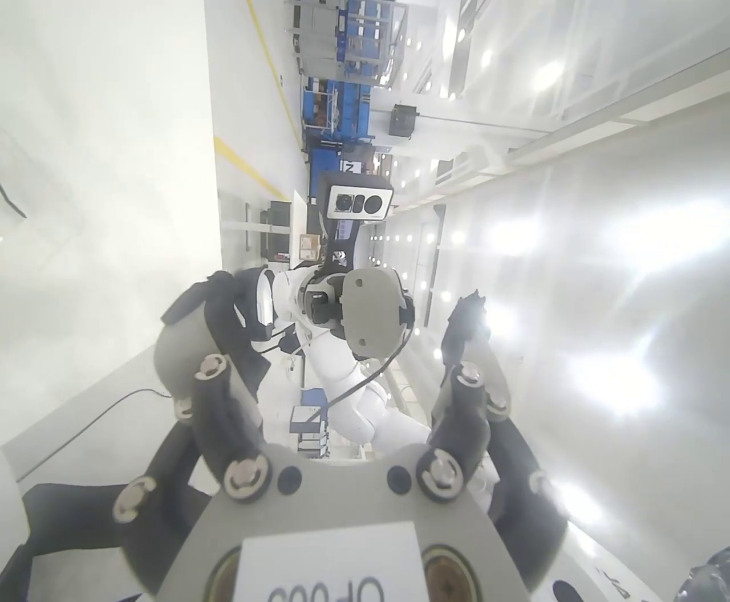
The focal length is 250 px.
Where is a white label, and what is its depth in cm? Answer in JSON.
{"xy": [373, 563], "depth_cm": 4.5}
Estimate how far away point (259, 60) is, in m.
2.611
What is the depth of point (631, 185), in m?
3.377
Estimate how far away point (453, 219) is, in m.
5.904
